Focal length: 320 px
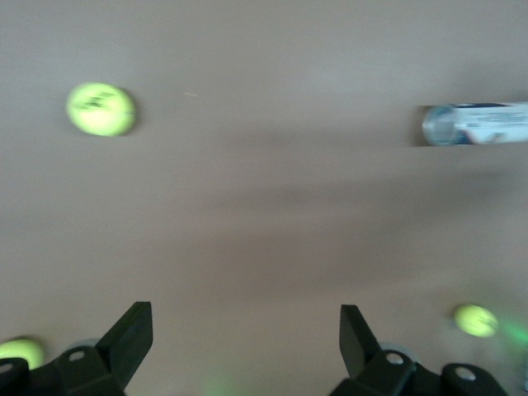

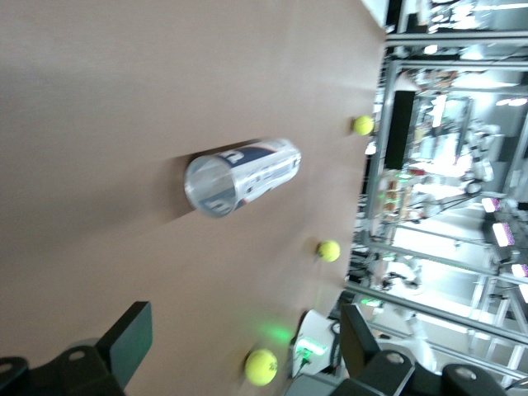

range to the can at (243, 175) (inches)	15.0
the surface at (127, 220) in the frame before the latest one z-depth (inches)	20.0
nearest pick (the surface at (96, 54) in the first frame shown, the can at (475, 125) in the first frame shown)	surface at (96, 54) in the first frame shown
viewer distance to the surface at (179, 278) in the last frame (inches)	16.5
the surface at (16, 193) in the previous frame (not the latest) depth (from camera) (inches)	18.0
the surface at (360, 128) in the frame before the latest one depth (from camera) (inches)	22.4
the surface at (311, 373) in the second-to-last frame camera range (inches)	27.7
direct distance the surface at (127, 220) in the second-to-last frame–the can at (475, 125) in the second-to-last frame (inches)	23.8
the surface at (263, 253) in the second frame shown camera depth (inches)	25.6
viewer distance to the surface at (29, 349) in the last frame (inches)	10.2
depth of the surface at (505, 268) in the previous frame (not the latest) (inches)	30.4
